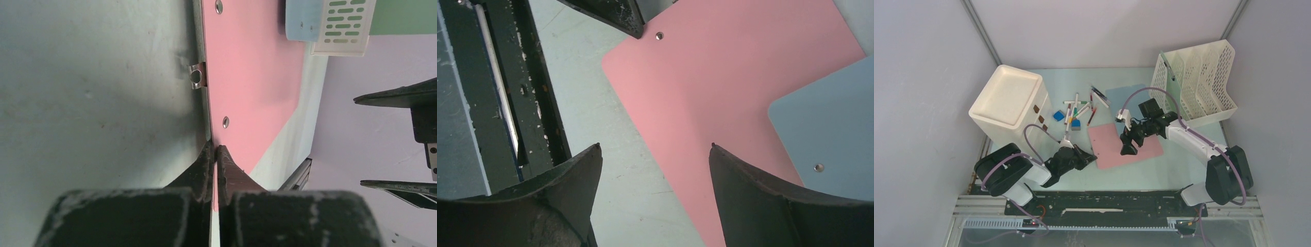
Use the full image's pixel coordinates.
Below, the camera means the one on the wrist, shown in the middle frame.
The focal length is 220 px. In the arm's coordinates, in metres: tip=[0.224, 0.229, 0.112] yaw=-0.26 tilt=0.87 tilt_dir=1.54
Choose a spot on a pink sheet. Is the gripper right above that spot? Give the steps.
Pink sheet: pixel (725, 87)
Where the gripper would land: (679, 134)
Error right in the image ≈ 0.049 m
Error up in the image ≈ 0.049 m
Image right, in the arm's axes = (cos(yaw), sin(yaw)) = (cos(-0.26), sin(-0.26)) = (0.966, -0.257)
Image up, in the arm's axes = (-sin(yaw), cos(yaw)) = (0.257, 0.966)
Move = error right × image right + error up × image up = 0.049 × (0.966, -0.257) + 0.049 × (0.257, 0.966) = (0.060, 0.035) m
Goal = tip + move = (0.224, 0.229) + (0.060, 0.035) = (0.284, 0.264) m
Distance to move = √(0.060² + 0.035²) = 0.069 m
Lined up (within 0.02 m)? 0.069 ≥ 0.02, so no
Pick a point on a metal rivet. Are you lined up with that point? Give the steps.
Metal rivet: pixel (659, 35)
Where the gripper would land: (679, 134)
Error right in the image ≈ -0.017 m
Error up in the image ≈ 0.103 m
Image right, in the arm's axes = (cos(yaw), sin(yaw)) = (cos(-0.26), sin(-0.26)) = (0.966, -0.257)
Image up, in the arm's axes = (-sin(yaw), cos(yaw)) = (0.257, 0.966)
Move = error right × image right + error up × image up = -0.017 × (0.966, -0.257) + 0.103 × (0.257, 0.966) = (0.010, 0.104) m
Goal = tip + move = (0.224, 0.229) + (0.010, 0.104) = (0.234, 0.333) m
Distance to move = √(0.010² + 0.104²) = 0.104 m
Lined up (within 0.02 m)? 0.104 ≥ 0.02, so no
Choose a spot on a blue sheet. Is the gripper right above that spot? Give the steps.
Blue sheet: pixel (828, 128)
Where the gripper would land: (679, 134)
Error right in the image ≈ 0.139 m
Error up in the image ≈ 0.010 m
Image right, in the arm's axes = (cos(yaw), sin(yaw)) = (cos(-0.26), sin(-0.26)) = (0.966, -0.257)
Image up, in the arm's axes = (-sin(yaw), cos(yaw)) = (0.257, 0.966)
Move = error right × image right + error up × image up = 0.139 × (0.966, -0.257) + 0.010 × (0.257, 0.966) = (0.137, -0.026) m
Goal = tip + move = (0.224, 0.229) + (0.137, -0.026) = (0.361, 0.203) m
Distance to move = √(0.137² + (-0.026)²) = 0.139 m
Lined up (within 0.02 m)? 0.139 ≥ 0.02, so no
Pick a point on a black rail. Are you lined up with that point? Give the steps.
Black rail: pixel (535, 77)
Where the gripper would land: (679, 134)
Error right in the image ≈ -0.195 m
Error up in the image ≈ 0.071 m
Image right, in the arm's axes = (cos(yaw), sin(yaw)) = (cos(-0.26), sin(-0.26)) = (0.966, -0.257)
Image up, in the arm's axes = (-sin(yaw), cos(yaw)) = (0.257, 0.966)
Move = error right × image right + error up × image up = -0.195 × (0.966, -0.257) + 0.071 × (0.257, 0.966) = (-0.170, 0.119) m
Goal = tip + move = (0.224, 0.229) + (-0.170, 0.119) = (0.054, 0.348) m
Distance to move = √((-0.170)² + 0.119²) = 0.208 m
Lined up (within 0.02 m)? 0.208 ≥ 0.02, so no
